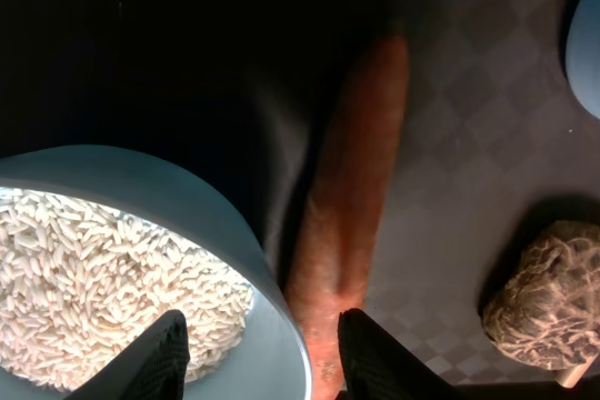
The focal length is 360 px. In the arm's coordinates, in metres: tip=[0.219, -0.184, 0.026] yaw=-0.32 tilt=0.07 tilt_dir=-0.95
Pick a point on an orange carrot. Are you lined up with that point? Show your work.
Orange carrot: pixel (326, 288)
Going straight down, the gripper lands at: (256, 250)
Error right in the image ~ 0.021 m
Error up in the image ~ 0.000 m
Image right, in the arm's axes = (cos(yaw), sin(yaw)) = (cos(-0.32), sin(-0.32)) = (0.949, -0.315)
Image up, in the arm's axes = (-sin(yaw), cos(yaw)) = (0.315, 0.949)
Move = error right * image right + error up * image up = 0.021 * (0.949, -0.315) + 0.000 * (0.315, 0.949) = (0.020, -0.007) m
Goal = tip + move = (0.219, -0.184) + (0.020, -0.007) = (0.239, -0.191) m
Distance to move = sqrt(0.020**2 + (-0.007)**2) = 0.021 m
Lined up (within 0.02 m)? 0.021 >= 0.02, so no
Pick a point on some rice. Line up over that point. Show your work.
Rice: pixel (77, 271)
Going straight down, the gripper lands at: (256, 250)
Error right in the image ~ -0.056 m
Error up in the image ~ 0.000 m
Image right, in the arm's axes = (cos(yaw), sin(yaw)) = (cos(-0.32), sin(-0.32)) = (0.949, -0.315)
Image up, in the arm's axes = (-sin(yaw), cos(yaw)) = (0.315, 0.949)
Move = error right * image right + error up * image up = -0.056 * (0.949, -0.315) + 0.000 * (0.315, 0.949) = (-0.053, 0.018) m
Goal = tip + move = (0.219, -0.184) + (-0.053, 0.018) = (0.166, -0.166) m
Distance to move = sqrt((-0.053)**2 + 0.018**2) = 0.056 m
Lined up to begin with (within 0.02 m)? 0.056 >= 0.02, so no
